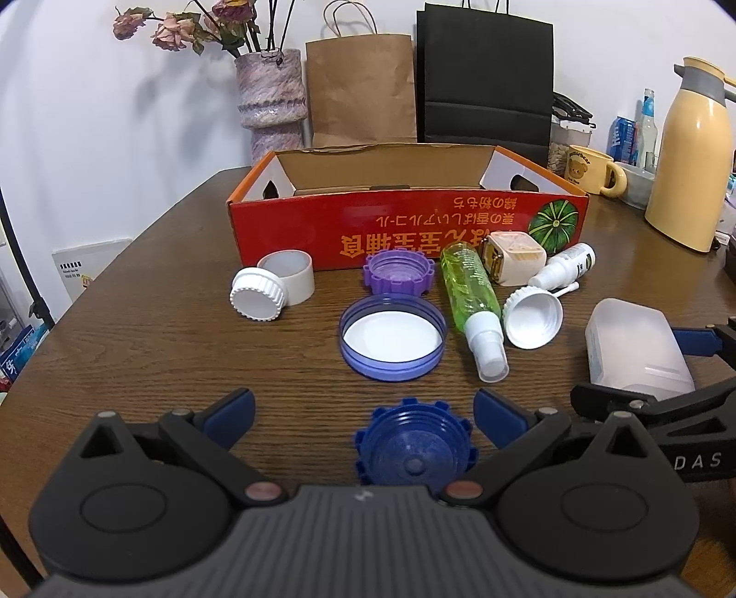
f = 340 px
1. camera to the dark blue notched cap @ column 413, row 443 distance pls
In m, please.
It's about 0.137 m away.
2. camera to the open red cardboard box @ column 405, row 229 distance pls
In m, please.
It's about 0.281 m away.
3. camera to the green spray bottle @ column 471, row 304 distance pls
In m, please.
It's about 0.214 m away.
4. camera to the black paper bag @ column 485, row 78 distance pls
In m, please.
It's about 0.502 m away.
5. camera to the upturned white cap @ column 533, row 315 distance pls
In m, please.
It's about 0.211 m away.
